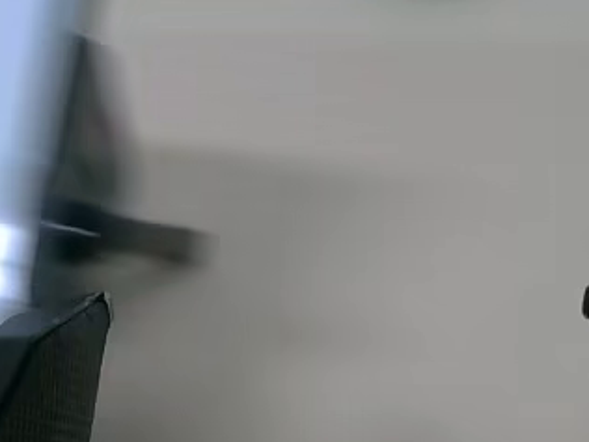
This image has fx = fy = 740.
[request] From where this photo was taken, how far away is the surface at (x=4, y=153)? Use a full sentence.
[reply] The surface at (x=4, y=153) appears at a camera distance of 179 mm.
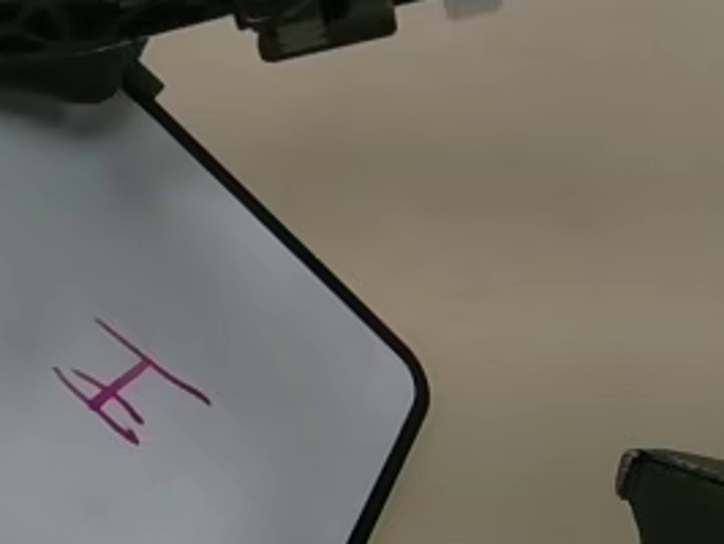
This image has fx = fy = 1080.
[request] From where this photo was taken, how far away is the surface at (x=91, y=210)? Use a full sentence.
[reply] The surface at (x=91, y=210) appears at a camera distance of 245 mm.
